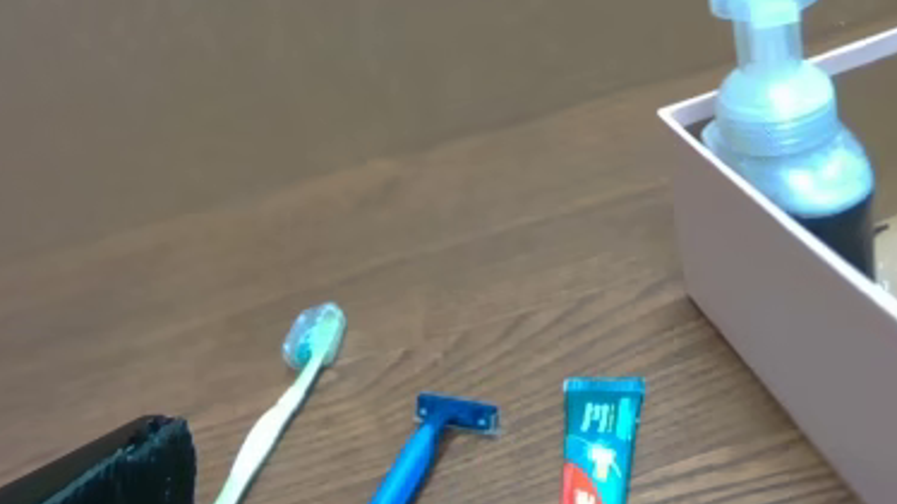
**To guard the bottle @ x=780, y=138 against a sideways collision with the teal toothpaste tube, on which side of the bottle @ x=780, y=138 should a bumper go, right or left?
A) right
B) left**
B)

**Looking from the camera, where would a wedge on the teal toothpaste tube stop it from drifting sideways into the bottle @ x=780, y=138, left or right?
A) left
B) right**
B)

